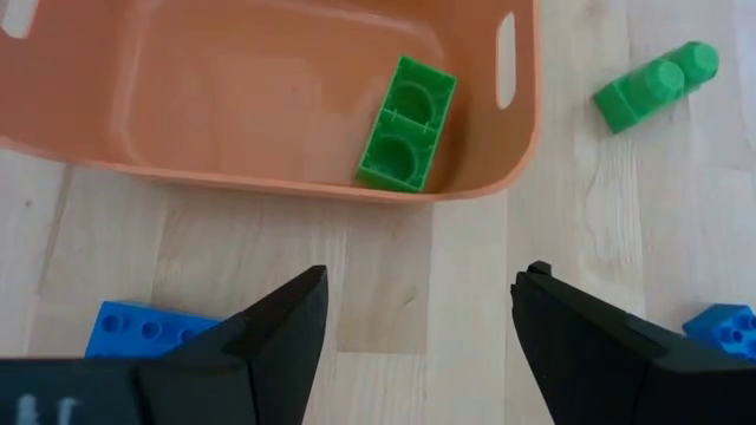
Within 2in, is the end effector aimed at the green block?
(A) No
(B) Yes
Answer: B
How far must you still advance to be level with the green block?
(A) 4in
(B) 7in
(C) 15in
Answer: A
